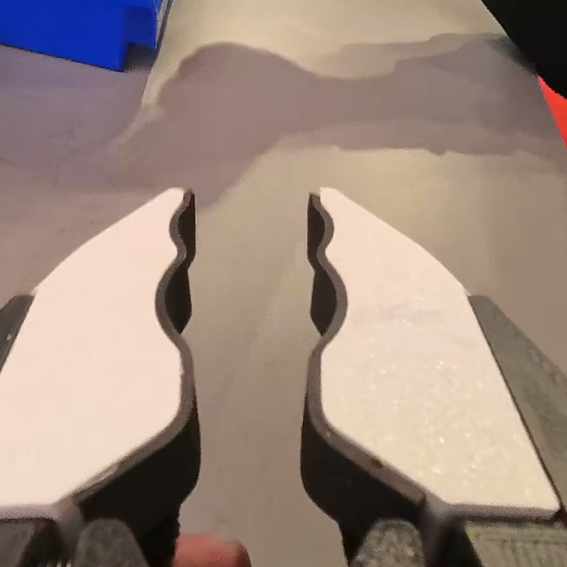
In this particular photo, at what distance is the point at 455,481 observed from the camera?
6.8 centimetres

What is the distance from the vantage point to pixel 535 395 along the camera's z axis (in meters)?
0.08

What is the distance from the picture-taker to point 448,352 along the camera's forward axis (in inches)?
3.34

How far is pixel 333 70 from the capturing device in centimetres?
37.4

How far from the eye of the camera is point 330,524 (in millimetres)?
226

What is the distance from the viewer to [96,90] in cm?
30.4
